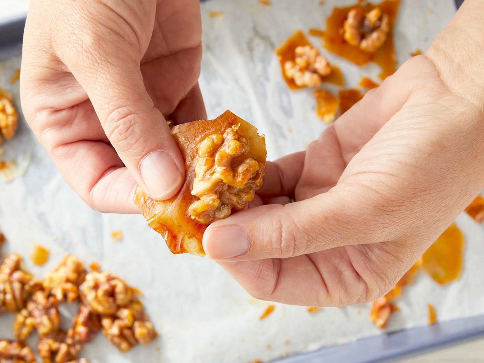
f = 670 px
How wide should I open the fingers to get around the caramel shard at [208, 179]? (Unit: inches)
1.4 inches
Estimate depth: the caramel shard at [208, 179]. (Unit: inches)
8.7 inches
